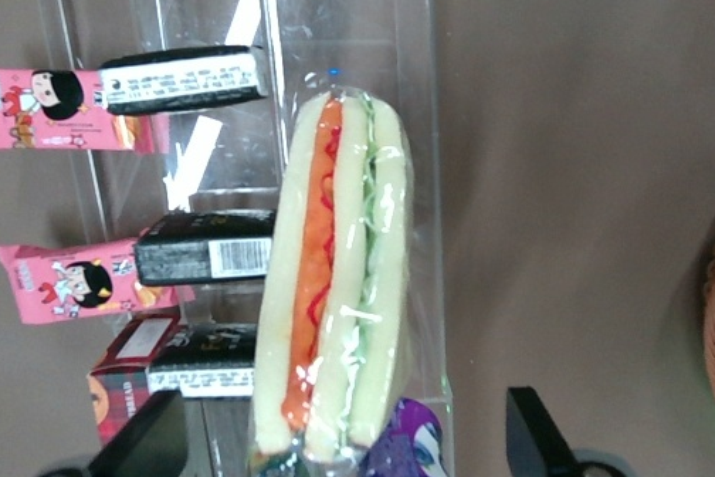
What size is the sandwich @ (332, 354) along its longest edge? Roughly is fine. about 15 cm
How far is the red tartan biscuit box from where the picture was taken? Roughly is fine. about 33 cm
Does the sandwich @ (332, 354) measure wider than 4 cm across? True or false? true
